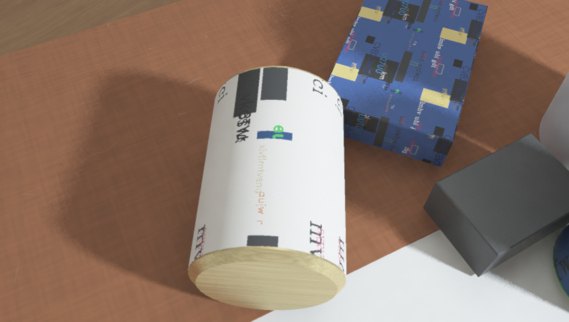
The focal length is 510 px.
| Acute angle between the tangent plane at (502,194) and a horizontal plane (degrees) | 0 |
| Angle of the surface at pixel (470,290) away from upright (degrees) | 90 |
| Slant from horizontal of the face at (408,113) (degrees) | 0 |
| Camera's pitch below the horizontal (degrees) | 57 |
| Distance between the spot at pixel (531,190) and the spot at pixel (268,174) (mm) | 148 |
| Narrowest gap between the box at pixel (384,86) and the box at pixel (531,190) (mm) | 17 |
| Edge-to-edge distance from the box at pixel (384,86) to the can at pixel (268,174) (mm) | 9 |
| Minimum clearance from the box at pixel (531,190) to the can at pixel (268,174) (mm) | 51 |
